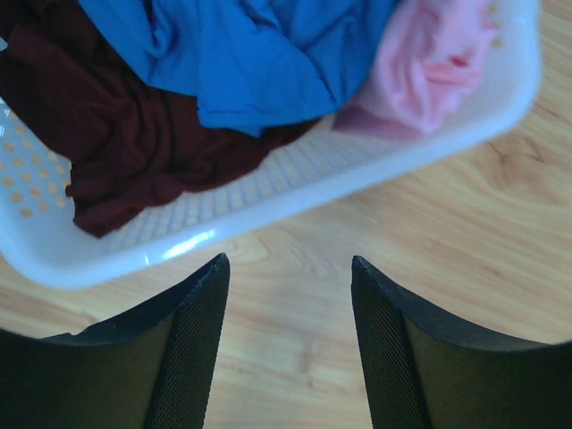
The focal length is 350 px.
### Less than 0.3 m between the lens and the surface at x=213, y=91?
Yes

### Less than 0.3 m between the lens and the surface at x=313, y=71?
Yes

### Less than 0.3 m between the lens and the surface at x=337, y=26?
Yes

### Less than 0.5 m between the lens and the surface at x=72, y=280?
Yes

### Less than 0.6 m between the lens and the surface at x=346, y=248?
Yes

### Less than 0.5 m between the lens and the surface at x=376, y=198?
Yes

